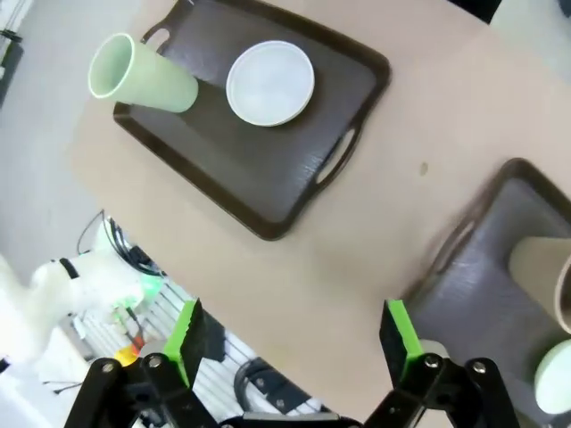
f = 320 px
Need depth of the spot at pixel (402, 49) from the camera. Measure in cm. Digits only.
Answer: 37.6
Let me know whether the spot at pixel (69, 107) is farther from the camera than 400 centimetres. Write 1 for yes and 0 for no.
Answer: 0
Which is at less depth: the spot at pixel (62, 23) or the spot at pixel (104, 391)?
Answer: spot at pixel (104, 391)
